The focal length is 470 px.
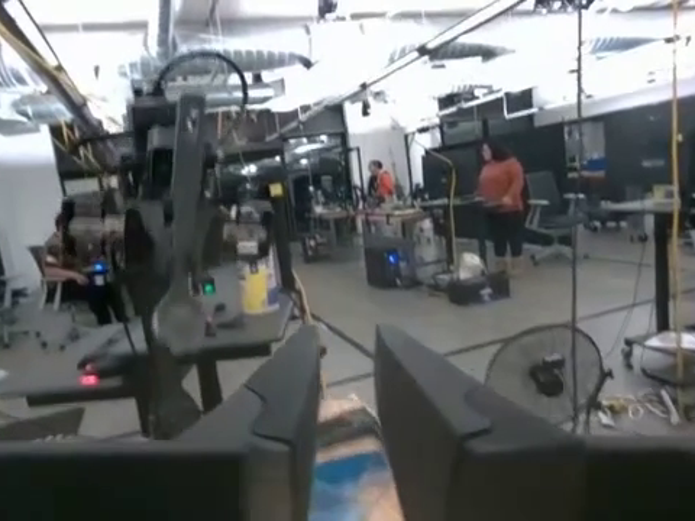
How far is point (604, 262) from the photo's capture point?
5.562m

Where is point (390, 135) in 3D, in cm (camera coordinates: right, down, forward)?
(50.5, -152.9, 580.7)

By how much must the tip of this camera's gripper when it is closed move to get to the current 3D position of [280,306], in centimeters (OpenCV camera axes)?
(-20.3, 11.6, 127.7)

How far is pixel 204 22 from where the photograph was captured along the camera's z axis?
4287mm

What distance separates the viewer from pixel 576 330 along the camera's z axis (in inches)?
85.81

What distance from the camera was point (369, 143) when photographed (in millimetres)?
5841

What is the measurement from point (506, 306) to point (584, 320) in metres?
0.718

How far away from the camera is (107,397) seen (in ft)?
3.763

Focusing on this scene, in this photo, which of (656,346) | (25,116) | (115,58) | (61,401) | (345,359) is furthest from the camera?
(25,116)

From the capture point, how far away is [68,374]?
3.983 feet

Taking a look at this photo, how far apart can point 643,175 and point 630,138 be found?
0.752 feet

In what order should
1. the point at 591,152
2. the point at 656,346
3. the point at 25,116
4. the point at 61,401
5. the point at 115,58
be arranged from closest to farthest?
the point at 61,401
the point at 656,346
the point at 115,58
the point at 25,116
the point at 591,152

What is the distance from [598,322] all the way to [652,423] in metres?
1.529

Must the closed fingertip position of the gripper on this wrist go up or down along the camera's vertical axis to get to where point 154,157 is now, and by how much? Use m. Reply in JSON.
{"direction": "up", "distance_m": 0.125}

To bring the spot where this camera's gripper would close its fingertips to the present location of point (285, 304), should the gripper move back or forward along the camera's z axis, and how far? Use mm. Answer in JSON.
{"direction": "forward", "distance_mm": 1297}

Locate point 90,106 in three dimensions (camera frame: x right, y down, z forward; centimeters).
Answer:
(-233.7, -140.6, 405.4)

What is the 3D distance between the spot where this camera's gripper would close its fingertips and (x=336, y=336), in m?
4.078

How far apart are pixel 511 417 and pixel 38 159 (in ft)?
20.835

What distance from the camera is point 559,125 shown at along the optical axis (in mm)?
5613

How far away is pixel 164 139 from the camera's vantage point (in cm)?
45.2

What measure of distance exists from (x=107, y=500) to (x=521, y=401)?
2.444 metres

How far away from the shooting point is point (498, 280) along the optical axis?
15.534 feet

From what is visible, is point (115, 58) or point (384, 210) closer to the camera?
point (115, 58)

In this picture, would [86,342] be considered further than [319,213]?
No

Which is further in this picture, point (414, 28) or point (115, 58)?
point (414, 28)

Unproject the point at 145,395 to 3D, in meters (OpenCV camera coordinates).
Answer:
(-0.523, 0.350, 1.165)

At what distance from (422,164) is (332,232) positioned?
55.84 inches
